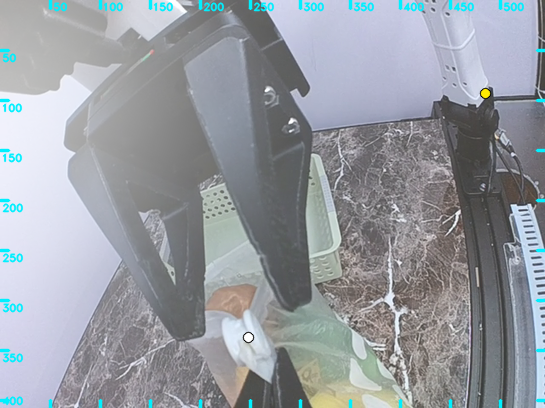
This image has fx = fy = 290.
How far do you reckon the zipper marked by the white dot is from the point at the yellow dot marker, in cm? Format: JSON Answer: {"value_cm": 44.2}
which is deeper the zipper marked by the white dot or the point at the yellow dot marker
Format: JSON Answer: {"value": "point at the yellow dot marker"}
